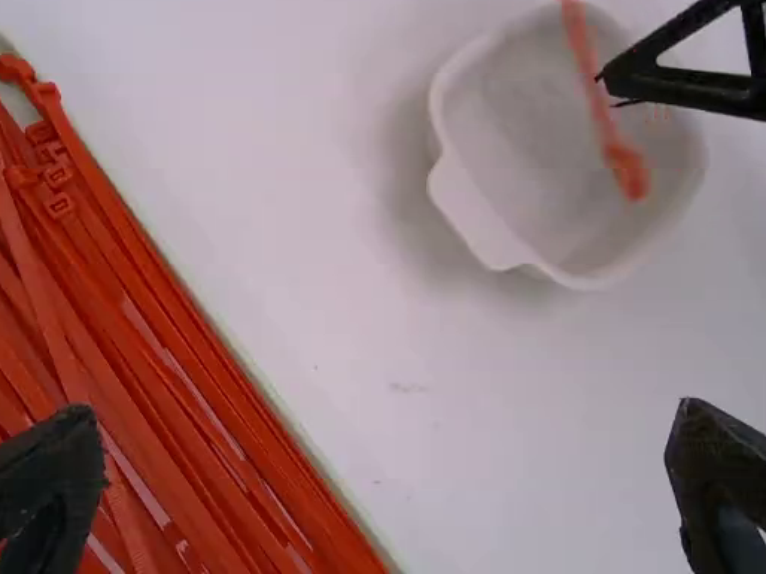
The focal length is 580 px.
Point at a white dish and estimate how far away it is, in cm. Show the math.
Position in the image: (522, 185)
Edges: (440, 70), (652, 244)
Size in the image = sqrt((652 - 440)^2 + (244 - 70)^2) = 274 px
Actual size: about 15.0 cm
Distance = focal length * actual size / size in the image = 580 * 15.0 / 274 = 31.8 cm
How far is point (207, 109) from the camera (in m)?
0.279
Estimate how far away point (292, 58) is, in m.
0.311
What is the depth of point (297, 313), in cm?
25.9
